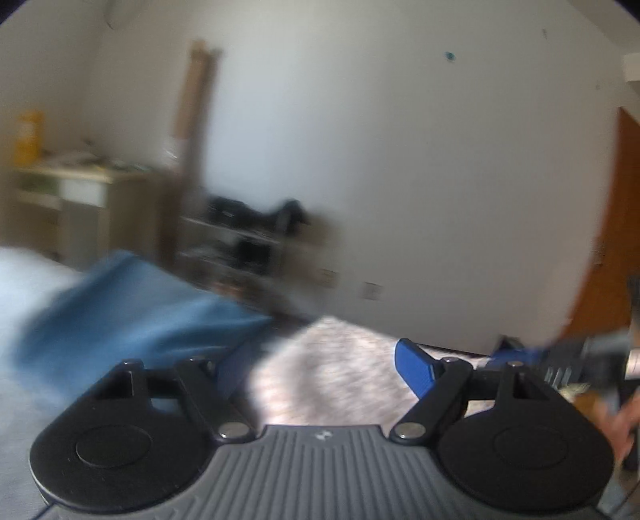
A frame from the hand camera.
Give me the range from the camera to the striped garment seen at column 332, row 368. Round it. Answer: 0.24 m
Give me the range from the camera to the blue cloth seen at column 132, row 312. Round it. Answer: 0.25 m
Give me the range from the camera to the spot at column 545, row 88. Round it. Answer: 1.24 m
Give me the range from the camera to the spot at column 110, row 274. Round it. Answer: 0.29 m
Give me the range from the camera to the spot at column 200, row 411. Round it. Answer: 0.07 m
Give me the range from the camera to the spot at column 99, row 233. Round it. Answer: 1.07 m
